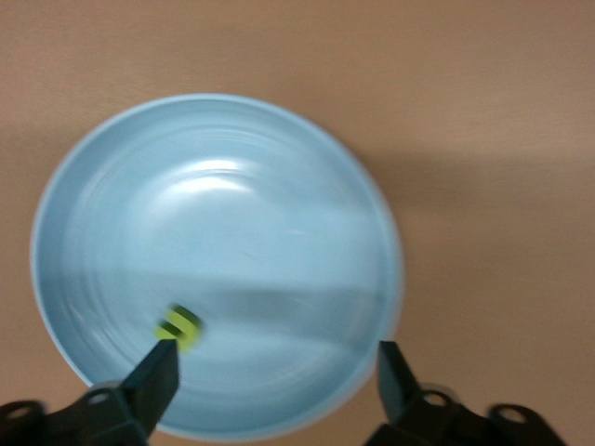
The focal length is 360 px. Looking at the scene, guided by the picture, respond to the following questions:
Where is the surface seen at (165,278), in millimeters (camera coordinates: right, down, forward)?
(-82, 31, 218)

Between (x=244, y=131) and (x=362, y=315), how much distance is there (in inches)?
4.91

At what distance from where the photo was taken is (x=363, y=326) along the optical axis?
21.2cm

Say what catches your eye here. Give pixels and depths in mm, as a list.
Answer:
- small yellow-green letter (178, 328): 222 mm

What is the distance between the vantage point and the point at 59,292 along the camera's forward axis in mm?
203

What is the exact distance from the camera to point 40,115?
0.20 meters

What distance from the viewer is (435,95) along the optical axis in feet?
0.66

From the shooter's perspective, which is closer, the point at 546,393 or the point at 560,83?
the point at 560,83

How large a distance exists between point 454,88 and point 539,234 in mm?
104

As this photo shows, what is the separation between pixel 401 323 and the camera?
232mm

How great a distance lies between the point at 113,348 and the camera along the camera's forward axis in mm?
222

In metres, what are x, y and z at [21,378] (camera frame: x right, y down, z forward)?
(-0.186, 0.101, 0.238)

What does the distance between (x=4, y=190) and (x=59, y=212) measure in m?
0.05

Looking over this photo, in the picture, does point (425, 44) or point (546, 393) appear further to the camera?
point (546, 393)

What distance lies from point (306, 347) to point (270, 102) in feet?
0.49

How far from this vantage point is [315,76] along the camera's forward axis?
199mm

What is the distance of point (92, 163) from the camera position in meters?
0.19

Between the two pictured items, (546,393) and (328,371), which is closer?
(328,371)
